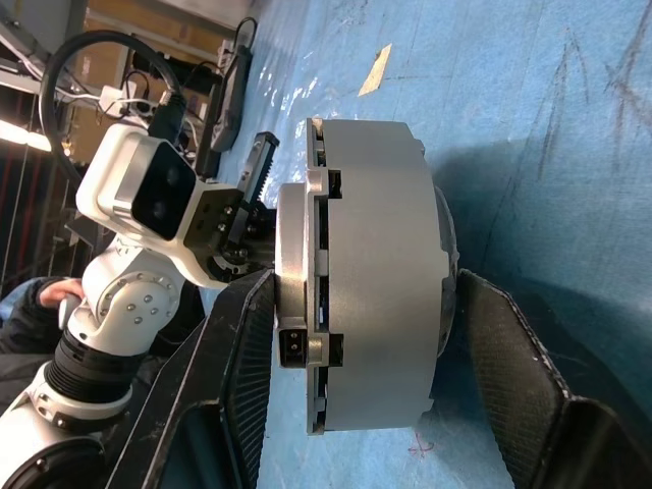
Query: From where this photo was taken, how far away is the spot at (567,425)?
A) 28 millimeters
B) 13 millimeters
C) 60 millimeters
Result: C
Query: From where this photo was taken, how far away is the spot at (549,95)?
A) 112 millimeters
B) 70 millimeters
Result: A
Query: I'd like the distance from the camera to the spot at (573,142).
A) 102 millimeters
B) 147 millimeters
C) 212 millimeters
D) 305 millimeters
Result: A
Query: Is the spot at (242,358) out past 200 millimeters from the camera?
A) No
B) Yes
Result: A
